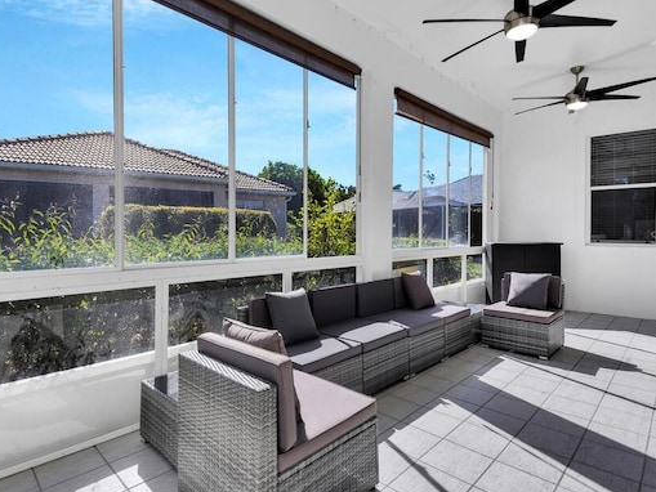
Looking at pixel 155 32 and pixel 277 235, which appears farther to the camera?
pixel 277 235

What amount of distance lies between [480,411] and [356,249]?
6.97 feet

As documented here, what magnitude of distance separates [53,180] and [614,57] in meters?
6.33

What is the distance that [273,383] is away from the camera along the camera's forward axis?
1698mm

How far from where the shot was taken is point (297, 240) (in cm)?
399

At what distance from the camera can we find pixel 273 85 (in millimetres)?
3749

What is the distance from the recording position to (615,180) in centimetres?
651

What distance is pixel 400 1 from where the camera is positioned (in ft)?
13.0

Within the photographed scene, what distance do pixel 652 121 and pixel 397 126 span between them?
13.3 ft

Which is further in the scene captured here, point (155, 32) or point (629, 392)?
point (629, 392)

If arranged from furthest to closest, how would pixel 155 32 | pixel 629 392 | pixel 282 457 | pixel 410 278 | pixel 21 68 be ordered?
pixel 410 278 > pixel 629 392 > pixel 155 32 > pixel 21 68 > pixel 282 457

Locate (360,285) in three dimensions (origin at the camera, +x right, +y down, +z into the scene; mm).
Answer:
(331, 407, 4200)

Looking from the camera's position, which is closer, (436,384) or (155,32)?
(155,32)

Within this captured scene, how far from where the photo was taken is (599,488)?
2.20 m

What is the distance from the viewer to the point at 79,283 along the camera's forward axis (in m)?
2.51

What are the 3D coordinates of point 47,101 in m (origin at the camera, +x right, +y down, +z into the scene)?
(-1.78, -0.92, 2.45)

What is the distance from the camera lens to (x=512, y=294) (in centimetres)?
496

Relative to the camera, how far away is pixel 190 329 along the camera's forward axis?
10.3 ft

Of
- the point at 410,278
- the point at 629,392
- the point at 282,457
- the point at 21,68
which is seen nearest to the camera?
the point at 282,457

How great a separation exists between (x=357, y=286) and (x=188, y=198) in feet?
6.31

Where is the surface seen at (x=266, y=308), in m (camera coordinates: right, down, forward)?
(-0.50, 0.50, 3.20)

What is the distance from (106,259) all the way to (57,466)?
1255 millimetres

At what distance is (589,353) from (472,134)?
3.80 m
